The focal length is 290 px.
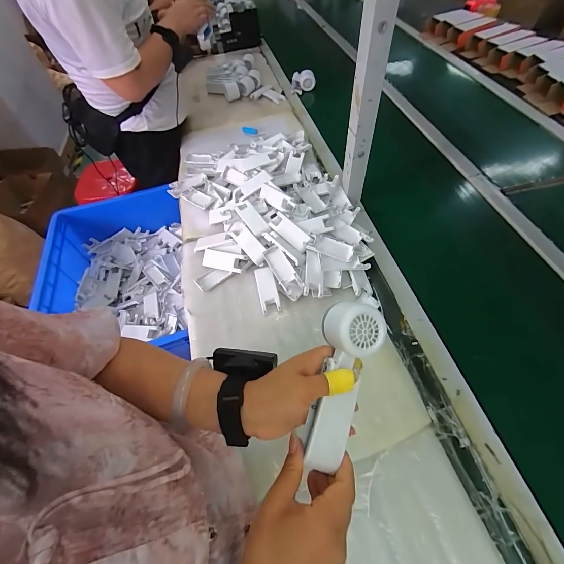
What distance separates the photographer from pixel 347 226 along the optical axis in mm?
646

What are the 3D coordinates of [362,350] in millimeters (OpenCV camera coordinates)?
(86, 71, 325)

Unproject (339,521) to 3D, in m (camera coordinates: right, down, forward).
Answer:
(0.047, 0.193, 0.260)

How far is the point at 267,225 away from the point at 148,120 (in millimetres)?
525

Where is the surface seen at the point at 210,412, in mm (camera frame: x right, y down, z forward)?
(-70, 124, 298)

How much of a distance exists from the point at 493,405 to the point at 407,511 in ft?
1.368

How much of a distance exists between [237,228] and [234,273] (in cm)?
10.2

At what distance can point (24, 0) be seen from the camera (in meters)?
0.562

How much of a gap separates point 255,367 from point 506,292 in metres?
0.666

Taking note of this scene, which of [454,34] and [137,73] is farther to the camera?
[454,34]

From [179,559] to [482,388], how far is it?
2.412 ft

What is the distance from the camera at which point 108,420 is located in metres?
0.237

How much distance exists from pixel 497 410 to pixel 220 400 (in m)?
0.701

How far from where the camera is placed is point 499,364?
709mm

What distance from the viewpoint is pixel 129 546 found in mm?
209

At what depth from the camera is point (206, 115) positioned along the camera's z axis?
100.4 centimetres

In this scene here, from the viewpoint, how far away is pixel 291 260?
58.7cm

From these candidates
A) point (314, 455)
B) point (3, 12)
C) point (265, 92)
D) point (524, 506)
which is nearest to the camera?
point (314, 455)

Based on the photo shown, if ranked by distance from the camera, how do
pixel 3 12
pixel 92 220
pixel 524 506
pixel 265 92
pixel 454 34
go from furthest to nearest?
pixel 454 34
pixel 265 92
pixel 92 220
pixel 3 12
pixel 524 506

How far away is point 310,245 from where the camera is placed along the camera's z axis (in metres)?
0.598

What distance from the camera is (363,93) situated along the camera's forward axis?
0.516 meters

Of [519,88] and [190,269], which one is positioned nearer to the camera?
[190,269]

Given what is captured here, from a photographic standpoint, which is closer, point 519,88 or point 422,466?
point 422,466
